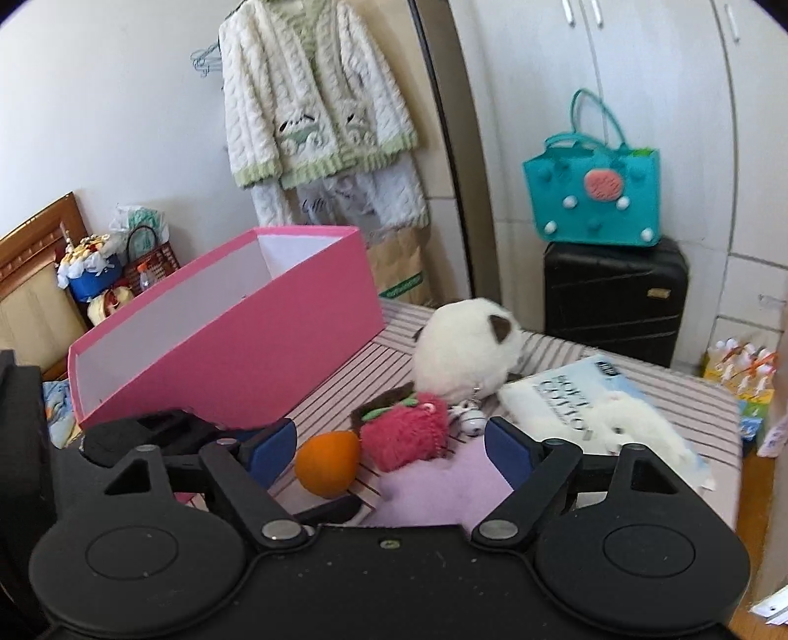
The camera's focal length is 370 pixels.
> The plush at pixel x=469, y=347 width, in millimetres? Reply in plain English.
A grasp on the plush at pixel x=469, y=347 requires a jaw opening of about 79 mm.
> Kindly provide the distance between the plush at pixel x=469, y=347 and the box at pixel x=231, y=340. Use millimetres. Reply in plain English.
The Euclidean distance from the plush at pixel x=469, y=347 to the box at pixel x=231, y=340 measures 167 mm.
